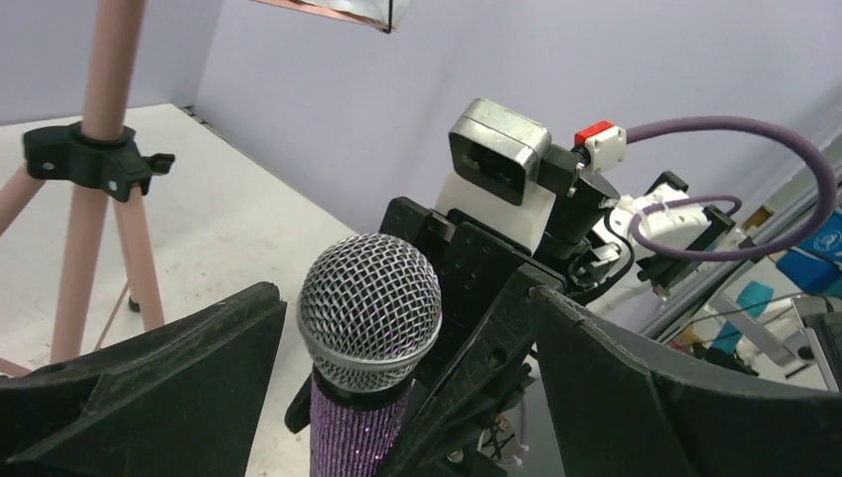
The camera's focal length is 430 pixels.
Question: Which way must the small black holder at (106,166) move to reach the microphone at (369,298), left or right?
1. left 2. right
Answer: 2. right

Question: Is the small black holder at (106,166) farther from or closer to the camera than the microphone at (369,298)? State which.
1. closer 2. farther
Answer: 2. farther

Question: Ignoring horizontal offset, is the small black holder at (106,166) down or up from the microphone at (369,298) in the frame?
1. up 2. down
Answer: 1. up

